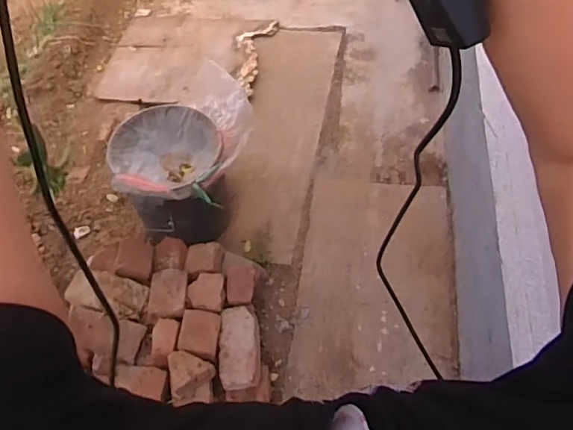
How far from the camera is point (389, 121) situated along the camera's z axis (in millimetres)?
2192

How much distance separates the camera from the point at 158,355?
1.485m

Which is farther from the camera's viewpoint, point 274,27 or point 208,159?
point 274,27

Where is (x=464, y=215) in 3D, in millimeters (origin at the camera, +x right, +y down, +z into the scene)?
(579, 1, 1638)

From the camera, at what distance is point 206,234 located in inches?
71.54

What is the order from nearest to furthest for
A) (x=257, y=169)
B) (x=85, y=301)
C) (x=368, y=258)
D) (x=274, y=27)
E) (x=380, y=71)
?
1. (x=85, y=301)
2. (x=368, y=258)
3. (x=257, y=169)
4. (x=380, y=71)
5. (x=274, y=27)

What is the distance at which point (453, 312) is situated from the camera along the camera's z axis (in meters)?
1.613

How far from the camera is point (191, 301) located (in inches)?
62.14

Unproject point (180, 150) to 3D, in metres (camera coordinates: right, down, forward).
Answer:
(-0.358, -0.219, 1.705)

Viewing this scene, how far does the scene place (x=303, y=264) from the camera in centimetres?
180.7

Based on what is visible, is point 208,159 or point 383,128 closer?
point 208,159

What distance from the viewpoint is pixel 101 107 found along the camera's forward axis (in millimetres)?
2364

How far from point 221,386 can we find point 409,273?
2.427 feet

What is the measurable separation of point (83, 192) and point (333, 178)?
100.8 cm

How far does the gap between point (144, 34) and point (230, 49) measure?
53.6cm

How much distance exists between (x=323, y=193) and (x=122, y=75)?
1.202 m

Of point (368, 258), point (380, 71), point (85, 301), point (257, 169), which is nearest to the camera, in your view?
point (85, 301)

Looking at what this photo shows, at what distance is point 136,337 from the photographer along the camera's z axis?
1.521 metres

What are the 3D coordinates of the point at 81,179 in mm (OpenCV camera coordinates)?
(-846, -146, 2080)

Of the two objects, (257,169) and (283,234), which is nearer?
(283,234)

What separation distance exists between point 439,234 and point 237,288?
0.733 meters

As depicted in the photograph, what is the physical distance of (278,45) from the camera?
2518 mm

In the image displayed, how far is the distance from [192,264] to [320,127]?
898mm
